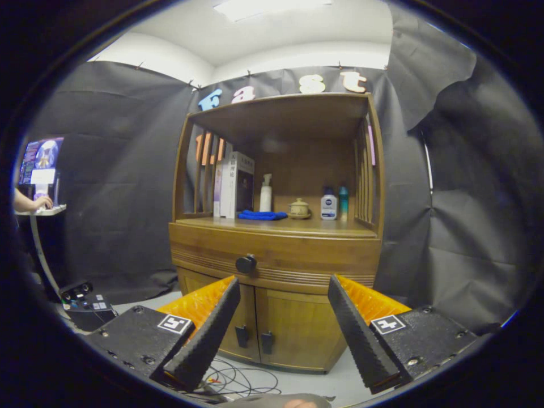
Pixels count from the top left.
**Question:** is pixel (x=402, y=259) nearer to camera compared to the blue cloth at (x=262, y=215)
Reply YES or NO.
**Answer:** NO.

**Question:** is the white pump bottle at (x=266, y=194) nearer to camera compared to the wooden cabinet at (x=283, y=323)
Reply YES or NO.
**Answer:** NO.

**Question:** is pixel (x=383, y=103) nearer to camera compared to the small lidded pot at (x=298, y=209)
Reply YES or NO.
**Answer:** NO.

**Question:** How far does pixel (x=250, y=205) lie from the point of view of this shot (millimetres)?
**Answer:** 743

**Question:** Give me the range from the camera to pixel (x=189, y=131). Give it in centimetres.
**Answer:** 53.1

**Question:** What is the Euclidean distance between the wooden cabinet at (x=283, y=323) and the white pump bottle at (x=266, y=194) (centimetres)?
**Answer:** 52.3

